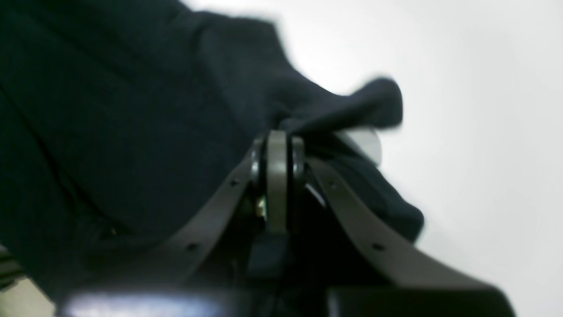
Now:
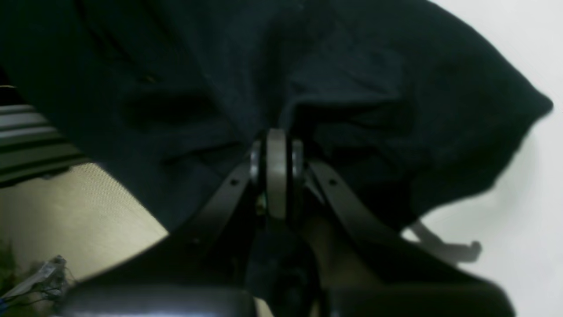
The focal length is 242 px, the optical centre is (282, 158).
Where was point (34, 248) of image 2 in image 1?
out of view
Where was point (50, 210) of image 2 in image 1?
out of view
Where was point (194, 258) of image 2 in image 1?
on the gripper
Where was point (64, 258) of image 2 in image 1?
out of view
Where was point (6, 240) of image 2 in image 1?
out of view
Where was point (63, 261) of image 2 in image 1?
out of view
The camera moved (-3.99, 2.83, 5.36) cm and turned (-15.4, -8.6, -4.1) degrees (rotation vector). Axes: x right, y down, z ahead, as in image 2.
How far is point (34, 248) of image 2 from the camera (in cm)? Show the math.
In image 1: out of view, so can't triangulate
Estimated depth: about 138.9 cm
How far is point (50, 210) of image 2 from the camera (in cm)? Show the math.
In image 1: out of view, so can't triangulate
Estimated depth: about 128.8 cm
